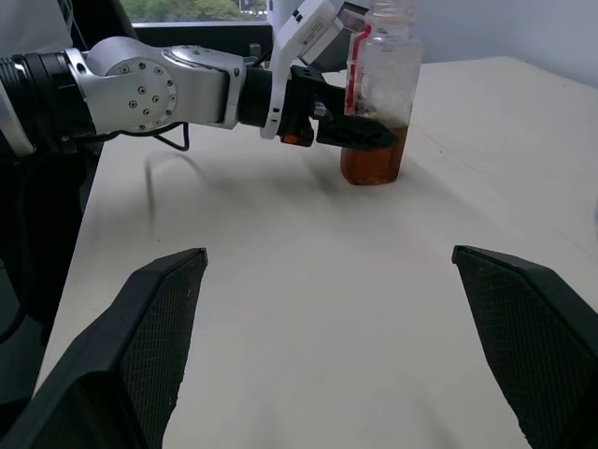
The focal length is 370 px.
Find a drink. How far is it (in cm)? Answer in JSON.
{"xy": [375, 167], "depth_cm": 37.5}
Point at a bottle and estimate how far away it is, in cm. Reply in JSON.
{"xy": [385, 56], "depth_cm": 31.2}
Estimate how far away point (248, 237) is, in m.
0.321
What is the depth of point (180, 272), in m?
0.081
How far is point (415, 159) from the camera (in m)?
0.435
